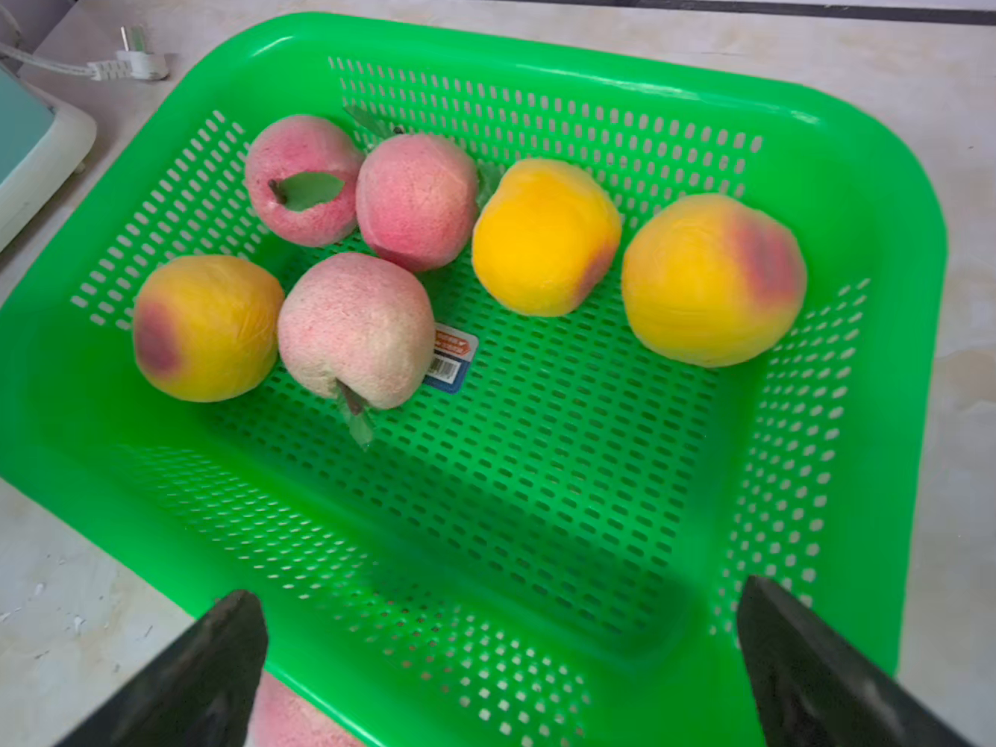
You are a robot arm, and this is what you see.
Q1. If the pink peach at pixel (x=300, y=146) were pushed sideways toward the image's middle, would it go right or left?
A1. Right

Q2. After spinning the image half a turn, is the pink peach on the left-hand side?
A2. No

